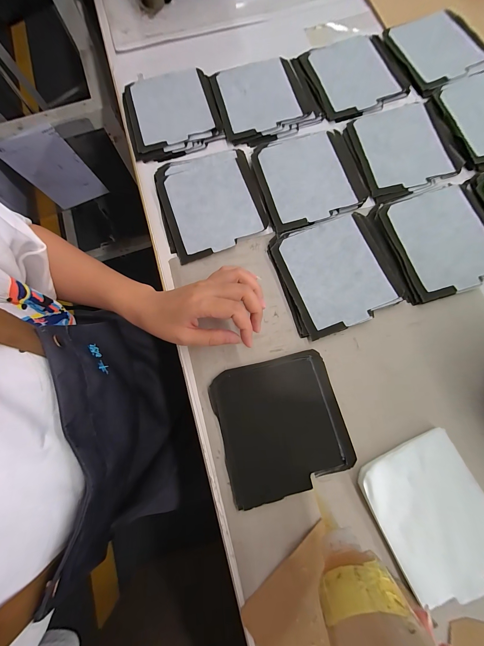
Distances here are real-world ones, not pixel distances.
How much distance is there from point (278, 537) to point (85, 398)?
9.37 inches

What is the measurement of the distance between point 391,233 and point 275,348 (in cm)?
21.7

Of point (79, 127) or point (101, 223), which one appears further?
point (101, 223)

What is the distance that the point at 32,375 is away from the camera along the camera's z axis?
21.3 centimetres

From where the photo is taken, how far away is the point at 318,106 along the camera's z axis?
0.380 metres

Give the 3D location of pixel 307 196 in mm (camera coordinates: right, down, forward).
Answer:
(89, -172, 344)

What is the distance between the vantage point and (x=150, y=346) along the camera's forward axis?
0.421 m

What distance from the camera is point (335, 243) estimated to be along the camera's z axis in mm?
329

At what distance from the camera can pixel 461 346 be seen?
299 mm

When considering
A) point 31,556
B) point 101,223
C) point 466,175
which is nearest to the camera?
point 31,556

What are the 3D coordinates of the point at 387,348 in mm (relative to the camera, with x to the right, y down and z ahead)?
(173, 30, 300)

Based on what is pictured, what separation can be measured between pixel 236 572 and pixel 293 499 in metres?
0.087

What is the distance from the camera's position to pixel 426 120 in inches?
14.46

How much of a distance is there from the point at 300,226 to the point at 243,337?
0.585 ft

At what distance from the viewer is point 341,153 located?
366 millimetres

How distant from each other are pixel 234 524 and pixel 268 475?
0.058 metres

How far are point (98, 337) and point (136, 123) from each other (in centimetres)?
32.6

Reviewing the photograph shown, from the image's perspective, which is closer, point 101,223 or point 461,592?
point 461,592

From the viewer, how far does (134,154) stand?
1.201 feet

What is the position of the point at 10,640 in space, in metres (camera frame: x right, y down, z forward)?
(-0.157, 0.216, 0.171)

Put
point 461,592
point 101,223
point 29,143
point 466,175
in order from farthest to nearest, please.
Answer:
point 101,223 → point 29,143 → point 466,175 → point 461,592

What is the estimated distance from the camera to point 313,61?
0.404 metres

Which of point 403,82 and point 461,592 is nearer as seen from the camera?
point 461,592
